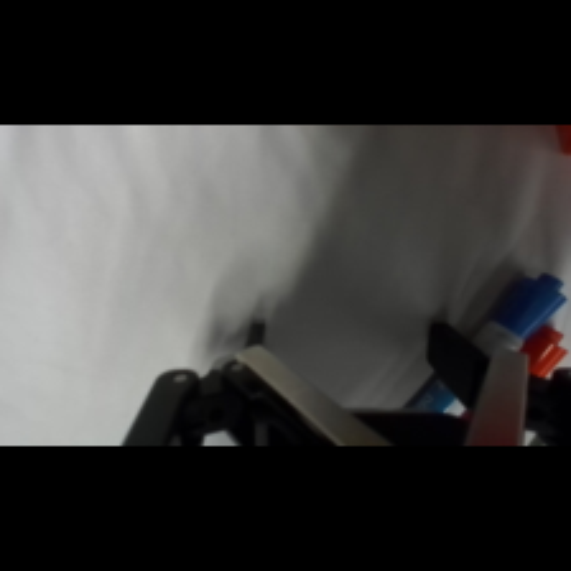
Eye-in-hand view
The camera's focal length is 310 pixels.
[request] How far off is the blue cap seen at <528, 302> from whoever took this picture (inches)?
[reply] 5.6
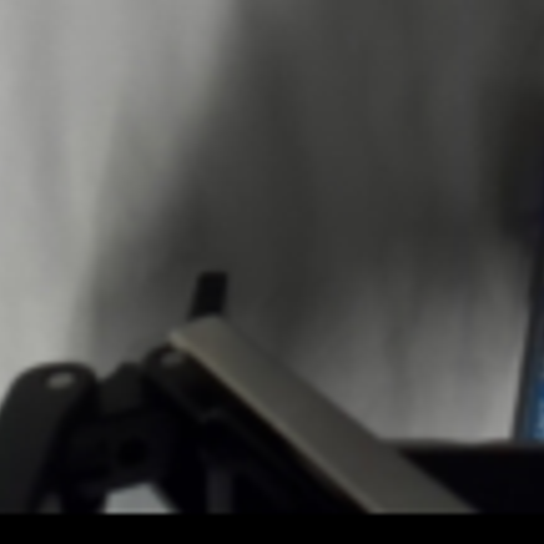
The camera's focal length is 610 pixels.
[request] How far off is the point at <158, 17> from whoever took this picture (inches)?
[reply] 5.6
